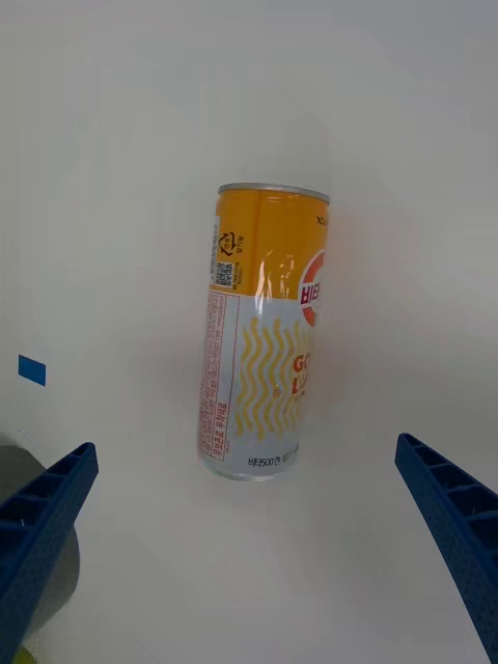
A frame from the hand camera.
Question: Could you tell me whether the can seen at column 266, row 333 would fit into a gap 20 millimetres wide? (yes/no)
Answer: no

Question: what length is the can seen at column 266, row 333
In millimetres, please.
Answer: 129 millimetres

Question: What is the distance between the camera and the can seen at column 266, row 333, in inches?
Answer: 6.9 inches

